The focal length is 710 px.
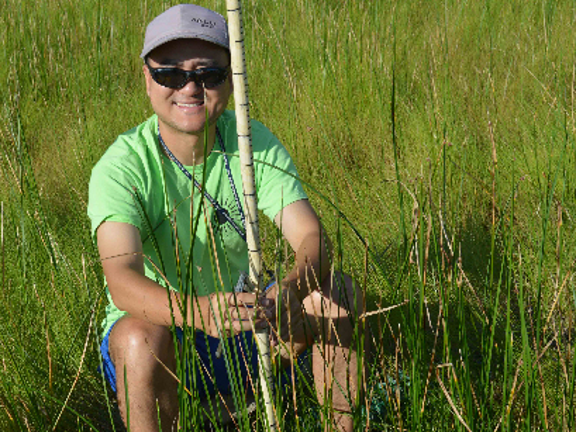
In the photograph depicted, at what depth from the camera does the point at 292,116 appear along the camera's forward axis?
129 inches

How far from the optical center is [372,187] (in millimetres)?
2875

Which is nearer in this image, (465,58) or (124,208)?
(124,208)

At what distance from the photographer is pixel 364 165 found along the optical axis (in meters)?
3.12

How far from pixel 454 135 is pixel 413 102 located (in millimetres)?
600

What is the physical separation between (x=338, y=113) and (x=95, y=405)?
1.81 meters

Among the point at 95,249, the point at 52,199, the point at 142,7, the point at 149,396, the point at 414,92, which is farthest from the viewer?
the point at 142,7

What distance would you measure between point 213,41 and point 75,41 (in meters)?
2.44

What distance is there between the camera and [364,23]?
3618mm

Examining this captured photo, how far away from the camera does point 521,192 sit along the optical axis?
9.13 feet

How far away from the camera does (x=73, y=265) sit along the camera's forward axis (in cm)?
247

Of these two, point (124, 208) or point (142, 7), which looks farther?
point (142, 7)

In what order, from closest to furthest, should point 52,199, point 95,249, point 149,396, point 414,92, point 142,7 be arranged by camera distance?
point 149,396, point 95,249, point 52,199, point 414,92, point 142,7

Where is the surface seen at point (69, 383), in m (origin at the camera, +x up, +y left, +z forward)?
(-0.47, 0.62, 1.97)

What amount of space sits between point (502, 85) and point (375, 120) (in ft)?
2.39

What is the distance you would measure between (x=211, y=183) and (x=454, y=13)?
2634 mm

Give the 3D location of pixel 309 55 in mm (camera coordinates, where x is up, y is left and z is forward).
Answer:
(806, -105, 3569)

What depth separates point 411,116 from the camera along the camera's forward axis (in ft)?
10.5

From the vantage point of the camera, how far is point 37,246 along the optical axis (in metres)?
2.31

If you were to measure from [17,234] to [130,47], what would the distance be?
2.18 m

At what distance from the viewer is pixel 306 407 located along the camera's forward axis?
1513 millimetres

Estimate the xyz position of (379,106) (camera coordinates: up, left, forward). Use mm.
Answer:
(493, -409, 3201)
